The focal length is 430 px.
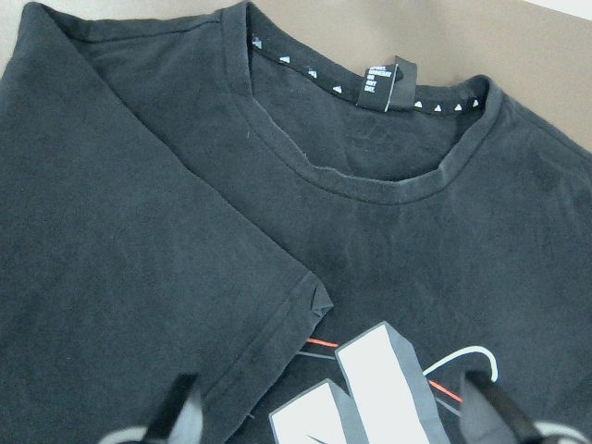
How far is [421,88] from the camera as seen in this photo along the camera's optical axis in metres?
0.301

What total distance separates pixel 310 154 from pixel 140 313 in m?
0.136

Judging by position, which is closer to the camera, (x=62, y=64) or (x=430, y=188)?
(x=62, y=64)

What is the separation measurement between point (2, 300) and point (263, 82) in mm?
187

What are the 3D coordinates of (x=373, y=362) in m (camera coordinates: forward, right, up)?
(0.248, 0.044, -0.080)

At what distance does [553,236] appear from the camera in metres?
0.305

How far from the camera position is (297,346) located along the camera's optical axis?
0.234 metres

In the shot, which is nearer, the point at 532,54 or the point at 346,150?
the point at 346,150

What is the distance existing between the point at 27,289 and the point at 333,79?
21.6cm

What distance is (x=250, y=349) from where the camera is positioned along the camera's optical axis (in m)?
0.227

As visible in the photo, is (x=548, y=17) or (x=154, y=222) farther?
(x=548, y=17)

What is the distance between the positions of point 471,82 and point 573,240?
135 millimetres

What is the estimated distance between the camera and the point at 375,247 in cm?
26.7

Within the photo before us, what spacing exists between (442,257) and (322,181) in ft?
0.304

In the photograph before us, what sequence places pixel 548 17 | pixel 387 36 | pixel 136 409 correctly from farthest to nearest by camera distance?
1. pixel 548 17
2. pixel 387 36
3. pixel 136 409

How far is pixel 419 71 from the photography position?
1.070 ft

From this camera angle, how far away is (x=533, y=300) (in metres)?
0.289

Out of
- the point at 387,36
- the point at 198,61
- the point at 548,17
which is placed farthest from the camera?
the point at 548,17

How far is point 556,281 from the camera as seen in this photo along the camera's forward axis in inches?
11.68

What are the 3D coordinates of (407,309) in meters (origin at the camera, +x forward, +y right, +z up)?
(0.263, 0.068, -0.052)

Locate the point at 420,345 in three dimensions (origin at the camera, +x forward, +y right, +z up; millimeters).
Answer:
(260, 75, -73)

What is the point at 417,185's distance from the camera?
0.925 feet

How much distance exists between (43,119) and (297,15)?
0.629 ft
